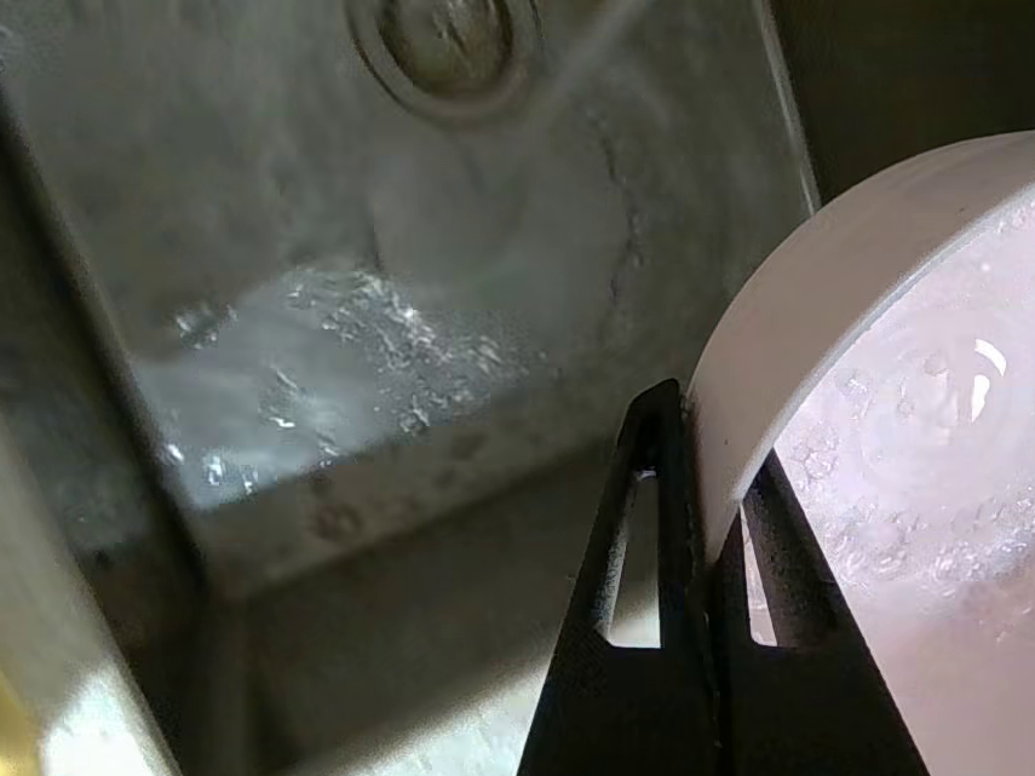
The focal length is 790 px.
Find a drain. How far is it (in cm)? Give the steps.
Location: (447, 50)
Opposite edges: (366, 60), (529, 60)
Apparent size = 529 - 366 = 163 px
Physical size ≈ 10.2 cm
Distance from the camera = focal length · physical size / apparent size = 790 · 10.2 / 163 = 49.4 cm
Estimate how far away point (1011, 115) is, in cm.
41.2
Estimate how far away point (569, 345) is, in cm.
52.3
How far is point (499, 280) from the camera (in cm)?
49.9
